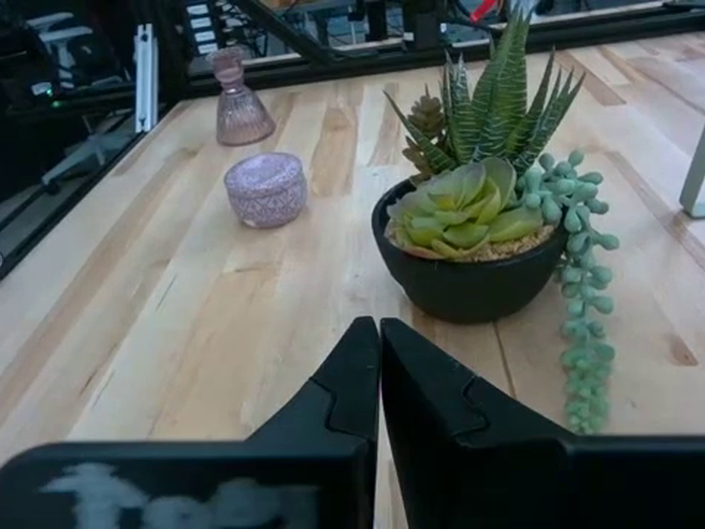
Input: Out of the point at <636, 196> and the point at <169, 231>, which is closer in?
a. the point at <636, 196>
b. the point at <169, 231>
Output: a
Input: How much distance separates the camera from the point at <362, 157>?
a. 26.6 cm
b. 15.7 cm
c. 9.3 cm
d. 45.2 cm
Output: d
Input: The point at <21, 250> or the point at <438, 340>: which one is nearer the camera?
a. the point at <438, 340>
b. the point at <21, 250>
Output: a
Input: How far apart are the point at <169, 231> and the point at <636, 196> in real space, point to point?
a. 35.7 cm
b. 16.5 cm
c. 77.1 cm
Output: a
